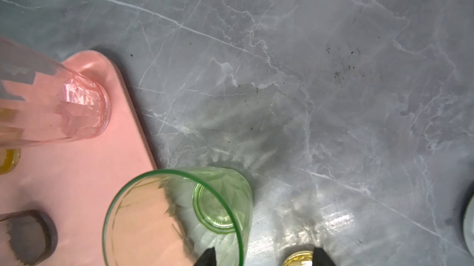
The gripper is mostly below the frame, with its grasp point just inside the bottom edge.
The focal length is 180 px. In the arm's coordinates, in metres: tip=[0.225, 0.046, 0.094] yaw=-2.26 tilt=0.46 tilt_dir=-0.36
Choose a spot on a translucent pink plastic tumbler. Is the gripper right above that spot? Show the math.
Translucent pink plastic tumbler: at (52, 106)
Where the gripper would land: (273, 206)
Error right in the image ≈ -0.178 m
Error up in the image ≈ 0.087 m
Image right, in the arm's axes = (cos(yaw), sin(yaw)) = (cos(-2.26), sin(-2.26)) = (-0.636, -0.772)
Image up, in the arm's axes = (-sin(yaw), cos(yaw)) = (0.772, -0.636)
Move = error right × image right + error up × image up = -0.178 × (-0.636, -0.772) + 0.087 × (0.772, -0.636) = (0.180, 0.082) m
Target = tip + move = (0.225, 0.046) + (0.180, 0.082) = (0.405, 0.128) m
Distance to move = √(0.180² + 0.082²) = 0.198 m
Lined up (within 0.02 m)? 0.198 ≥ 0.02, so no
